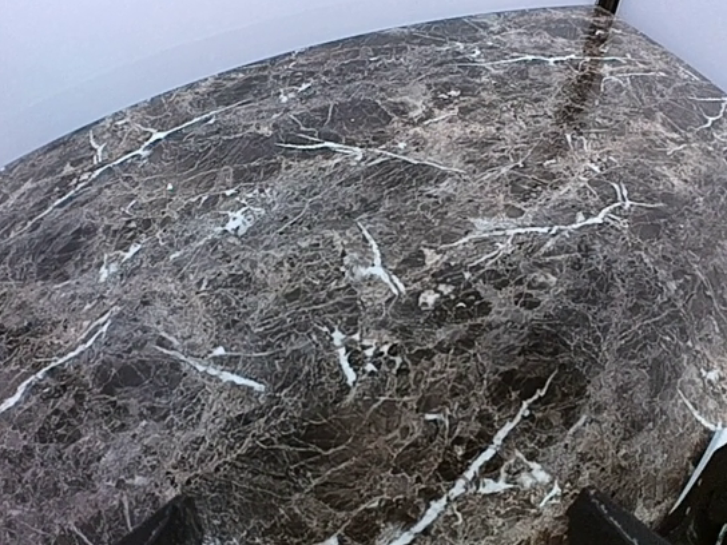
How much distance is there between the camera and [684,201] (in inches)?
14.39

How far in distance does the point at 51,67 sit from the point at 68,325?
0.312m

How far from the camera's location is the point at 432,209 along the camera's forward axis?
13.96 inches

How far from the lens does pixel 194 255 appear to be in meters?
0.332

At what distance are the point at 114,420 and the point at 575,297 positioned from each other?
0.328 meters

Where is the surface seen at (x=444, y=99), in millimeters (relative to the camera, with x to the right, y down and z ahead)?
(82, -178, 445)

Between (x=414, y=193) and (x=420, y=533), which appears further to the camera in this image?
(x=414, y=193)

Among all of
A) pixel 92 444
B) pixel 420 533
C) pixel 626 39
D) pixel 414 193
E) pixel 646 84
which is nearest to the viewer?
pixel 420 533

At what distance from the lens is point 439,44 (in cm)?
51.9

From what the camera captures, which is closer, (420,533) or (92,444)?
(420,533)

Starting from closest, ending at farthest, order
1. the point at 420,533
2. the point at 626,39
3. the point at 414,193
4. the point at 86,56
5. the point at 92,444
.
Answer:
the point at 420,533, the point at 92,444, the point at 414,193, the point at 86,56, the point at 626,39

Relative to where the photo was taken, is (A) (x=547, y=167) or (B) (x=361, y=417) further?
(A) (x=547, y=167)

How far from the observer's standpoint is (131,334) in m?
0.293

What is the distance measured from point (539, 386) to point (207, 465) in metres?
0.209

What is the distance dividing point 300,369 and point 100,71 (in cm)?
42.1

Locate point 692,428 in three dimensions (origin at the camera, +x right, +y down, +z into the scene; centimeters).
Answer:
(22.4, 10.6, 24.3)

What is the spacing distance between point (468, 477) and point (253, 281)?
0.193 m

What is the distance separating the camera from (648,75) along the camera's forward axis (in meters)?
0.507

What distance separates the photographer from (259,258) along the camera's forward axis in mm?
330

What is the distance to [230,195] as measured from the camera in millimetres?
368

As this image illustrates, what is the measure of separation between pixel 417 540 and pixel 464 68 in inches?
18.57

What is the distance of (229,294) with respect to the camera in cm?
31.2

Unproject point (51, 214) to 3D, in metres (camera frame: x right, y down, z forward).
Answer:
(-0.297, -0.056, 0.365)
